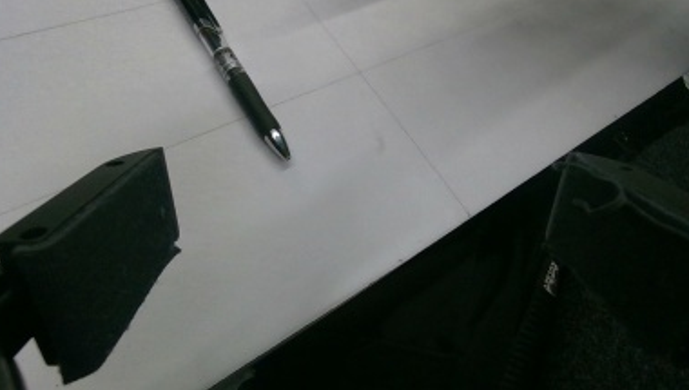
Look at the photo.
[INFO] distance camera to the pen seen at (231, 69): 21 centimeters
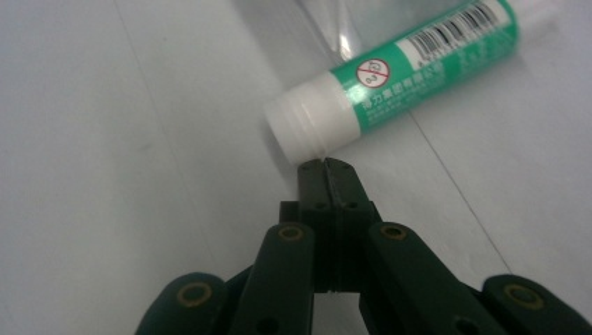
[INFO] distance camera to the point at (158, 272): 12 centimeters
